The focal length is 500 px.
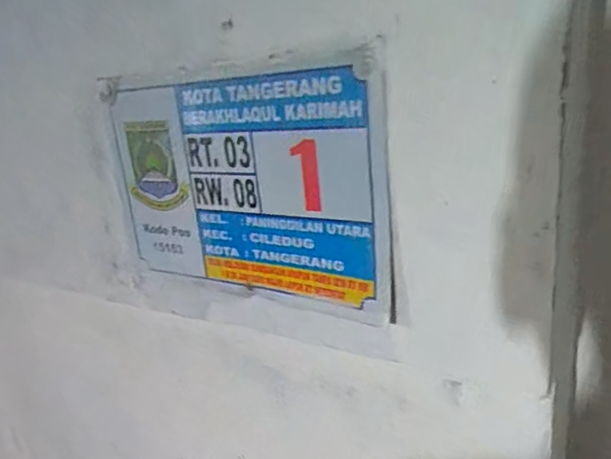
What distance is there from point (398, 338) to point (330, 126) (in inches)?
5.66

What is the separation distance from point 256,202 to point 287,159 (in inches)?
1.77

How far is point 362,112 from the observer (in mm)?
293

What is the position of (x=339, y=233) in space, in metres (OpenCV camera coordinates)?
(0.022, 0.002, 0.324)

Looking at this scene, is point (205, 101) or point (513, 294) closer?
point (513, 294)

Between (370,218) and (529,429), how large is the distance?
0.171 metres

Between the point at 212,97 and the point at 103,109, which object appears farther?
the point at 103,109

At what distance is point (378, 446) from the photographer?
1.347 ft

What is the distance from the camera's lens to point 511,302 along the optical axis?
277 millimetres

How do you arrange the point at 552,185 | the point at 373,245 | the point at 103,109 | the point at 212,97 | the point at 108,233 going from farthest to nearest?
the point at 108,233
the point at 103,109
the point at 212,97
the point at 373,245
the point at 552,185

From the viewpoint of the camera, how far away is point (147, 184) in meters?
0.414

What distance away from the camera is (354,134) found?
29.8cm

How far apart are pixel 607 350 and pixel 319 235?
0.748ft

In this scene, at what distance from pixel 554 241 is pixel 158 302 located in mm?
336

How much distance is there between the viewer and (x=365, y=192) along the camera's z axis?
0.304 metres

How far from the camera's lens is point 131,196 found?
428 millimetres

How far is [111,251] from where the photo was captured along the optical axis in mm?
493

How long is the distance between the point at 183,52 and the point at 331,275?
184 mm

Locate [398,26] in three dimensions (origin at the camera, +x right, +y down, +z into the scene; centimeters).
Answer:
(5.0, -10.9, 26.9)

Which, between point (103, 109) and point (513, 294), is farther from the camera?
point (103, 109)

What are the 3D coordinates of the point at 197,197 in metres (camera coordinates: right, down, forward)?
(-0.083, -0.024, 0.386)

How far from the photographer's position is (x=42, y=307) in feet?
3.080

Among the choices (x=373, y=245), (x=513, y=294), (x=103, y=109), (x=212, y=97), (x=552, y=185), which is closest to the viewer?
(x=552, y=185)
